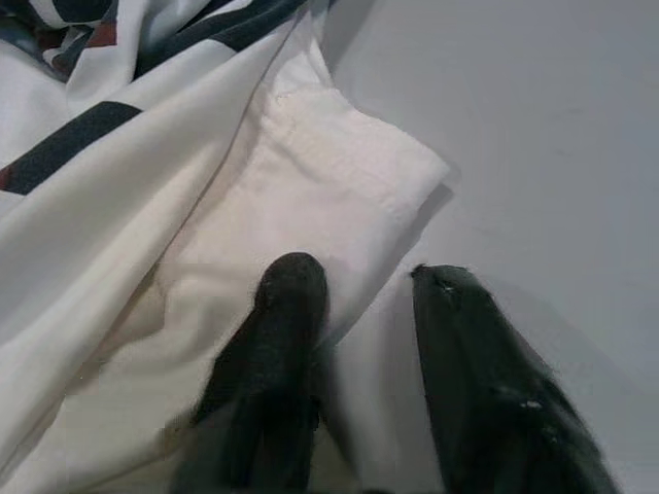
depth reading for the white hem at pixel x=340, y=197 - 116 mm.
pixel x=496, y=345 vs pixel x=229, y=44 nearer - Pixel x=496, y=345.
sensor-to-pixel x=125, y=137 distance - 104 mm.
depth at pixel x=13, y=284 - 95 mm.
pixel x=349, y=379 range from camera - 101 mm.
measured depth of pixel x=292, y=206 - 118 mm.
